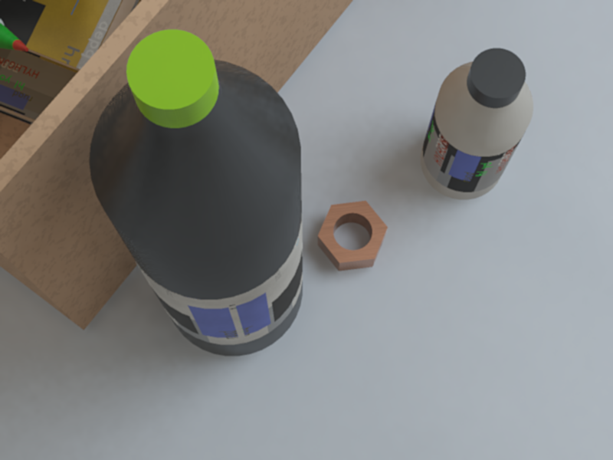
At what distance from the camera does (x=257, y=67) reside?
605mm

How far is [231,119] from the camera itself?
1.204 ft

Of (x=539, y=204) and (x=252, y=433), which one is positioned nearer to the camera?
(x=252, y=433)

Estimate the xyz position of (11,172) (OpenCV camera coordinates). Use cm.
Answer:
(-12.5, -2.4, 42.2)

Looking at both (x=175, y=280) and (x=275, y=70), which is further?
(x=275, y=70)

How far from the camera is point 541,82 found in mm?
678

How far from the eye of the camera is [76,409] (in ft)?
2.011

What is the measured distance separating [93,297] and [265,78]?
0.569 feet

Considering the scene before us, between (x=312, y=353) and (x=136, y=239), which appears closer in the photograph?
(x=136, y=239)

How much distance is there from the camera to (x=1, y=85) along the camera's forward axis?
65.4cm

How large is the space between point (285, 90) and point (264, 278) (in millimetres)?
236

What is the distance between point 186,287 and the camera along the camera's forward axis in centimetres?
45.4

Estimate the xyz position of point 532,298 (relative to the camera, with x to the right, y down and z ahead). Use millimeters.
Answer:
(144, 44, 634)

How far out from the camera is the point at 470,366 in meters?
0.621

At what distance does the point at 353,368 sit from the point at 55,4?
28.1 cm

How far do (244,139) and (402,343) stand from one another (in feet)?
0.930

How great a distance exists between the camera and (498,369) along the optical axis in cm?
62.0
